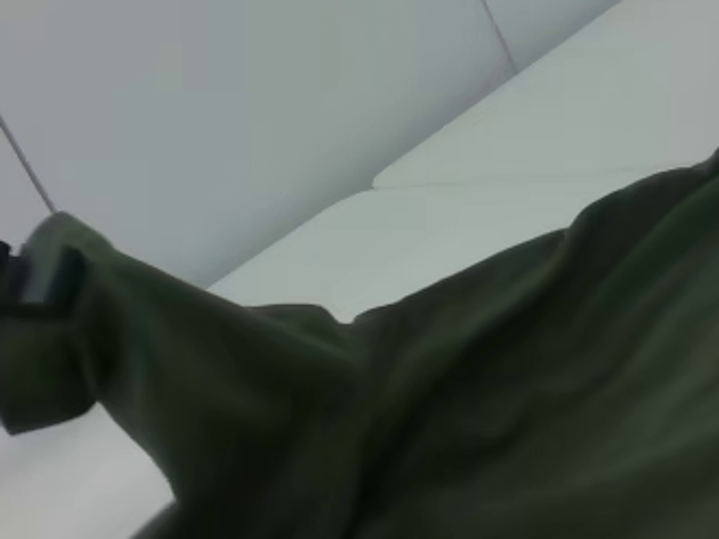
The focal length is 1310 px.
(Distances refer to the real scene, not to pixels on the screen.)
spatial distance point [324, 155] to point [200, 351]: 0.525 m.
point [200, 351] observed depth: 0.458 m.
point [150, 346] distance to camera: 0.449 m.
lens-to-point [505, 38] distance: 1.043 m.
